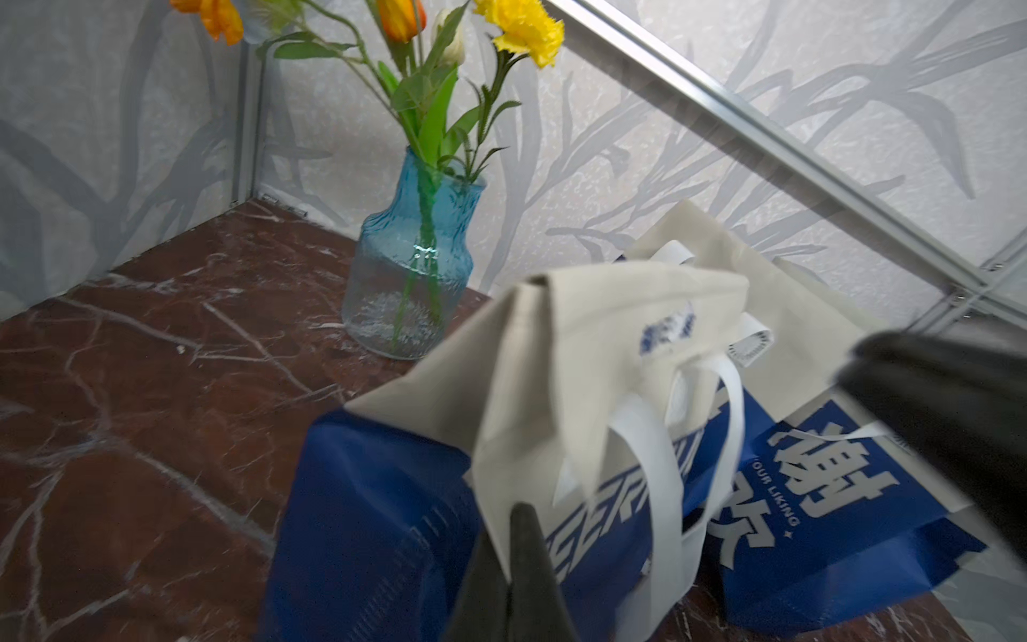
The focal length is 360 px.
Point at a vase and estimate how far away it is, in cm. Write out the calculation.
Position in the image: (412, 266)
Endpoints: (371, 350), (449, 176)
Apparent size = √((449 - 371)² + (350 - 176)²) = 191 px
Real size ≈ 19.1 cm
Depth = focal length × real size / apparent size = 360 × 19.1 / 191 = 36.0 cm
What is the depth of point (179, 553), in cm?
20.8
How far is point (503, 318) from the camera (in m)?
0.072
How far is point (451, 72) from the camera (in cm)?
28.8
